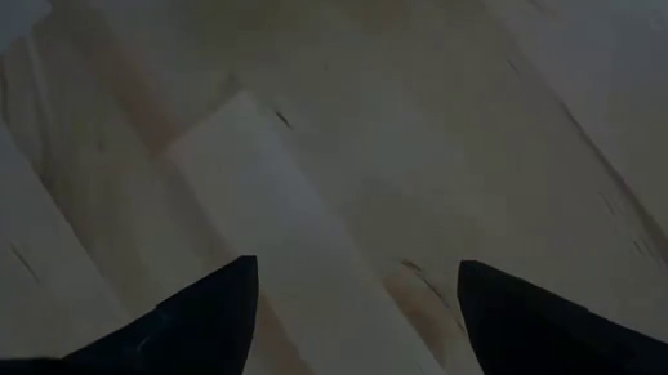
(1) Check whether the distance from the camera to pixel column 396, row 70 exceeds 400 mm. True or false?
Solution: false
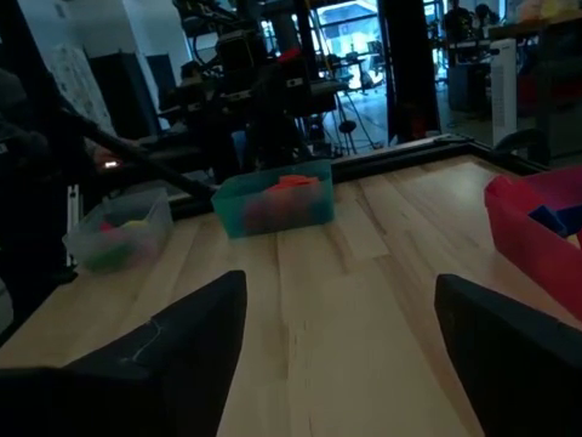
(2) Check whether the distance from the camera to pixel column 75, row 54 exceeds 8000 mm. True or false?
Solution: false
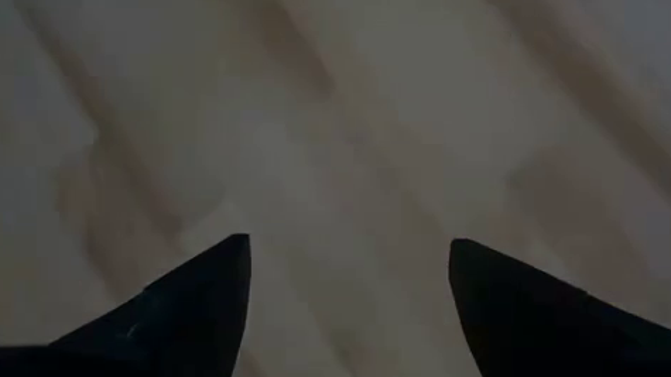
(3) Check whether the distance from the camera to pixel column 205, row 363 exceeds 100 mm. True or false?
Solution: false
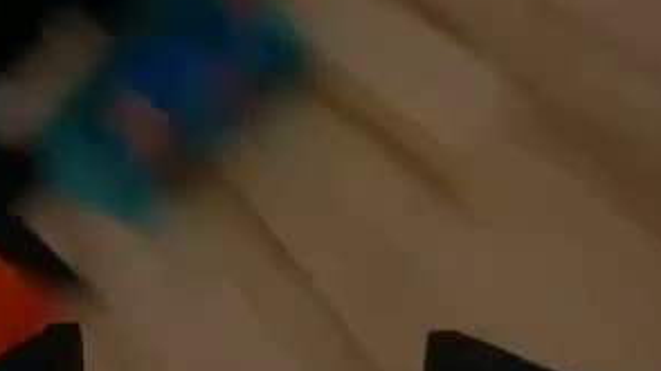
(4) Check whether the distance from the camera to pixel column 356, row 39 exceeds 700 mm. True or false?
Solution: false
